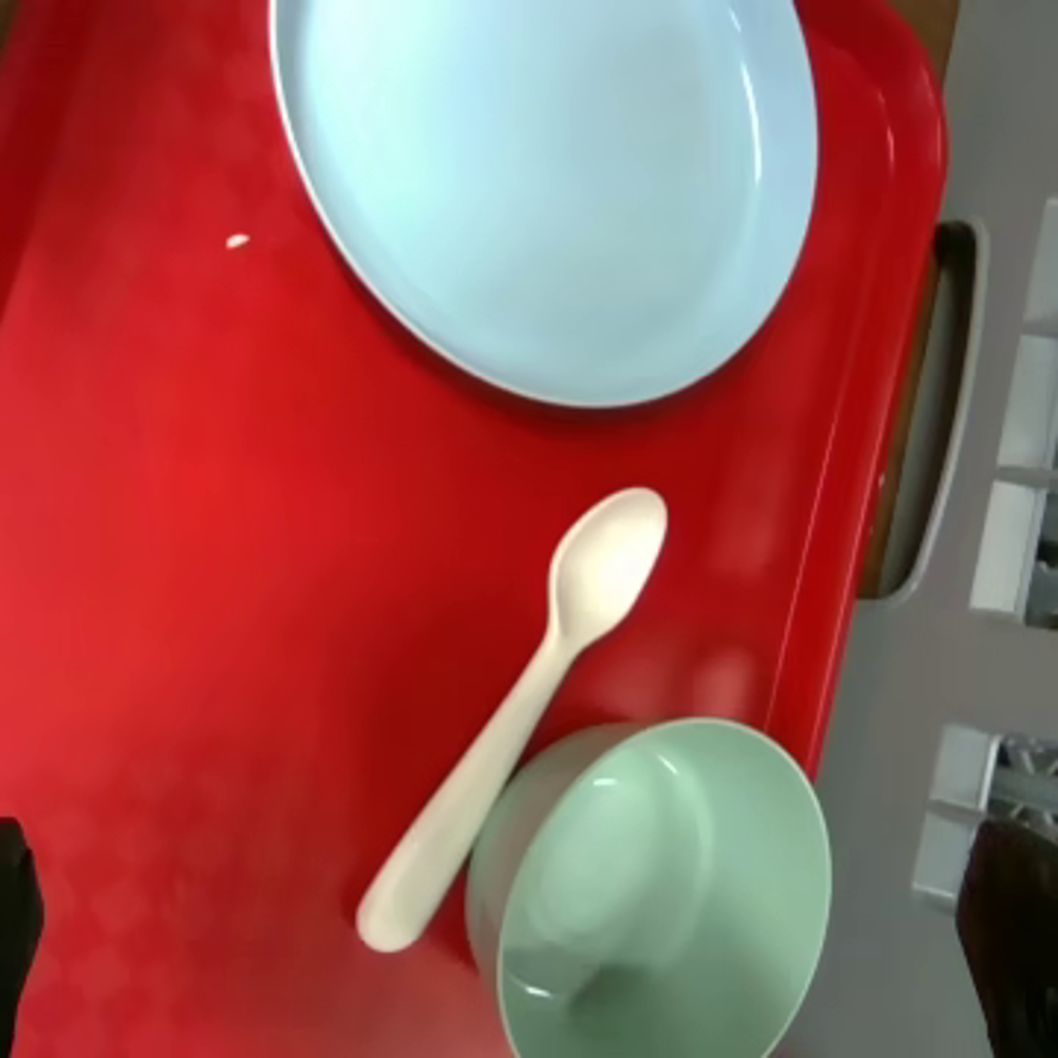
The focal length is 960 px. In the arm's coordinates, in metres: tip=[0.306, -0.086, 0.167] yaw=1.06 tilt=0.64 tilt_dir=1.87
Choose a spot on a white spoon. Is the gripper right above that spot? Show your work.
White spoon: pixel (612, 542)
Spot straight below the gripper: (196, 651)
Gap right in the image ≈ 0.124 m
Gap up in the image ≈ 0.029 m
Image right, in the arm's axes = (cos(yaw), sin(yaw)) = (cos(1.06), sin(1.06)) = (0.489, 0.872)
Image up, in the arm's axes = (-sin(yaw), cos(yaw)) = (-0.872, 0.489)
Move = gap right * image right + gap up * image up = 0.124 * (0.489, 0.872) + 0.029 * (-0.872, 0.489) = (0.035, 0.122) m
Goal = tip + move = (0.306, -0.086) + (0.035, 0.122) = (0.341, 0.036) m
Length of the move = sqrt(0.035^2 + 0.122^2) = 0.127 m
Lined up (within 0.02 m)? 0.127 >= 0.02, so no
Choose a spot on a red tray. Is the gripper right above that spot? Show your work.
Red tray: pixel (189, 606)
Spot straight below the gripper: (196, 651)
Gap right in the image ≈ -0.002 m
Gap up in the image ≈ 0.012 m
Image right, in the arm's axes = (cos(yaw), sin(yaw)) = (cos(1.06), sin(1.06)) = (0.489, 0.872)
Image up, in the arm's axes = (-sin(yaw), cos(yaw)) = (-0.872, 0.489)
Move = gap right * image right + gap up * image up = -0.002 * (0.489, 0.872) + 0.012 * (-0.872, 0.489) = (-0.011, 0.004) m
Goal = tip + move = (0.306, -0.086) + (-0.011, 0.004) = (0.295, -0.082) m
Length of the move = sqrt((-0.011)^2 + 0.004^2) = 0.012 m
Lined up (within 0.02 m)? 0.012 < 0.02, so yes
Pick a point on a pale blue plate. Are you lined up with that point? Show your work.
Pale blue plate: pixel (553, 145)
Spot straight below the gripper: (196, 651)
Gap right in the image ≈ 0.106 m
Gap up in the image ≈ 0.153 m
Image right, in the arm's axes = (cos(yaw), sin(yaw)) = (cos(1.06), sin(1.06)) = (0.489, 0.872)
Image up, in the arm's axes = (-sin(yaw), cos(yaw)) = (-0.872, 0.489)
Move = gap right * image right + gap up * image up = 0.106 * (0.489, 0.872) + 0.153 * (-0.872, 0.489) = (-0.082, 0.167) m
Goal = tip + move = (0.306, -0.086) + (-0.082, 0.167) = (0.224, 0.081) m
Length of the move = sqrt((-0.082)^2 + 0.167^2) = 0.186 m
Lined up (within 0.02 m)? 0.186 >= 0.02, so no
